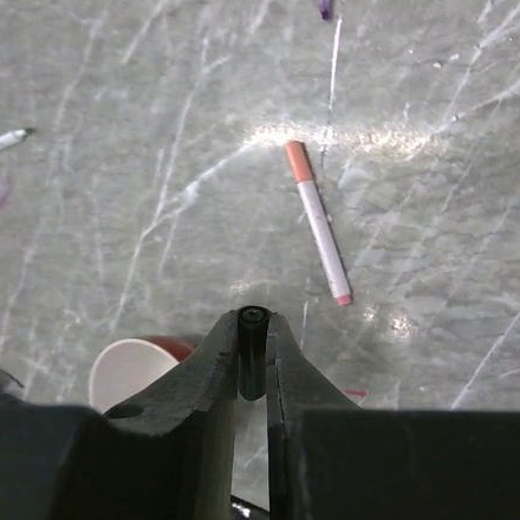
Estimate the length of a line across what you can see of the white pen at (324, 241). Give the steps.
Real size ≈ 12.2 cm
Endpoints: (292, 140), (345, 303)
Size in the image = √((345 - 292)² + (303 - 140)²) = 171 px
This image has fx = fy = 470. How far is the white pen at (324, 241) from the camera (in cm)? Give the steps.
Distance = focal length · real size / size in the image = 470 · 12.2 / 171 = 33.5 cm
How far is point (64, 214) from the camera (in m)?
0.459
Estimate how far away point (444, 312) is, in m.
0.309
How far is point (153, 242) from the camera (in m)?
0.413
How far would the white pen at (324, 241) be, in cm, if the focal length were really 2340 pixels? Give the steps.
Distance = focal length · real size / size in the image = 2340 · 12.2 / 171 = 166.9 cm
